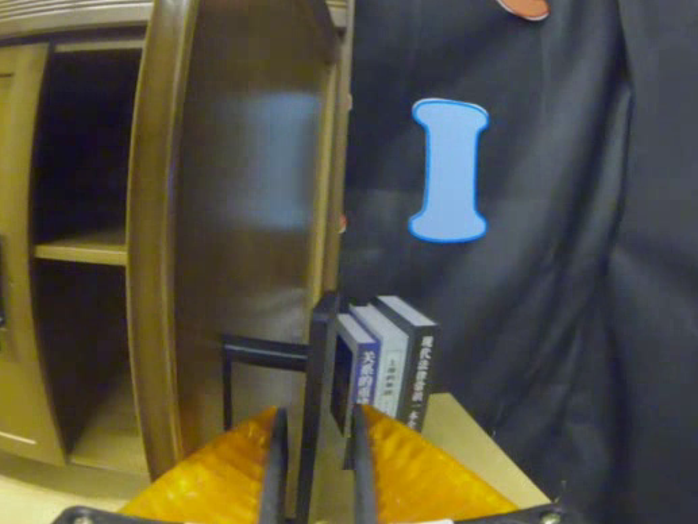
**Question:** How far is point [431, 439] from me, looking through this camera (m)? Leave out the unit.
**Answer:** 0.735

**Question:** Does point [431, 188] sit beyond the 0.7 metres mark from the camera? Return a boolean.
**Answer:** true

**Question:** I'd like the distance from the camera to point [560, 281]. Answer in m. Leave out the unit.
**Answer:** 0.898

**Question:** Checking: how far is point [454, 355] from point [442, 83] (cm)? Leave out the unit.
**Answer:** 66.5

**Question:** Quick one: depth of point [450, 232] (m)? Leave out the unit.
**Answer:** 0.867

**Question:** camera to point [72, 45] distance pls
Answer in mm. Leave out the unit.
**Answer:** 302

